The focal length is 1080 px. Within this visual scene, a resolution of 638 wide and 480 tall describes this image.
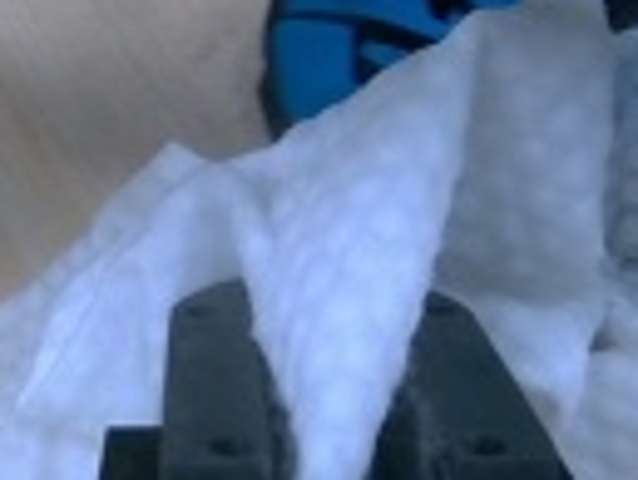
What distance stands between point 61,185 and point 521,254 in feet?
0.246

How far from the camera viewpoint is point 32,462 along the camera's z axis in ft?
0.342

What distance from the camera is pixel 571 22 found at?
3.36 inches

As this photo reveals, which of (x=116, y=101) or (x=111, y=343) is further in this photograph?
(x=116, y=101)

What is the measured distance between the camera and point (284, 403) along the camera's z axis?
77 millimetres

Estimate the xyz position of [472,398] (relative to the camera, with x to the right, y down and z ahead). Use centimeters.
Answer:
(1.0, 1.1, 7.2)

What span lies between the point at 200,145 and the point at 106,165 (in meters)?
0.013

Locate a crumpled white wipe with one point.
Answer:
(358, 235)

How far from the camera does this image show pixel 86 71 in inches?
6.19

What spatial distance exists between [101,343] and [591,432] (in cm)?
4.7

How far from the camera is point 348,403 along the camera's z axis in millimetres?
73

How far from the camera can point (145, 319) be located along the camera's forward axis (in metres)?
0.101

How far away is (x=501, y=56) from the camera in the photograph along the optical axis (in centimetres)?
8.5

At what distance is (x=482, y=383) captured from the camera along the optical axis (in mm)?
74

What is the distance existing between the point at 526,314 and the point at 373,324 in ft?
0.077

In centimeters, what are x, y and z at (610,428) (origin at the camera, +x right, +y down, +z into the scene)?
(2.6, 1.7, 10.0)
